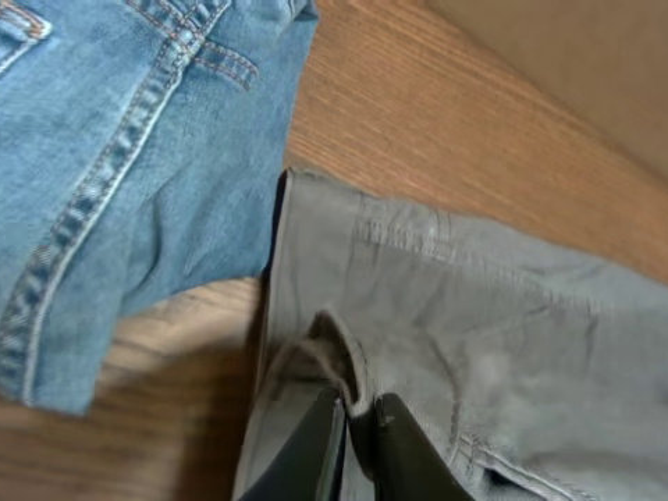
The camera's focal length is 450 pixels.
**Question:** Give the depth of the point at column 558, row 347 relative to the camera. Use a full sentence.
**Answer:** The point at column 558, row 347 sits 11.5 inches from the camera.

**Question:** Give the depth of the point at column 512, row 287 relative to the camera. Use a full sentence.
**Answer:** The point at column 512, row 287 sits 11.3 inches from the camera.

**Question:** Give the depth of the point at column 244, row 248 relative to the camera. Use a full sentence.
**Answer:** The point at column 244, row 248 sits 7.8 inches from the camera.

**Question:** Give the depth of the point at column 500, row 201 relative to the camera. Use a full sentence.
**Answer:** The point at column 500, row 201 sits 11.8 inches from the camera.

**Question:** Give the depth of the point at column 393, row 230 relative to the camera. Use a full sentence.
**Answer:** The point at column 393, row 230 sits 9.9 inches from the camera.

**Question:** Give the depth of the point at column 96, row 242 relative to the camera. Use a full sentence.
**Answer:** The point at column 96, row 242 sits 6.0 inches from the camera.

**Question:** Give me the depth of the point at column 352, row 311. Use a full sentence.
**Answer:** The camera sees the point at column 352, row 311 at a depth of 9.3 inches.

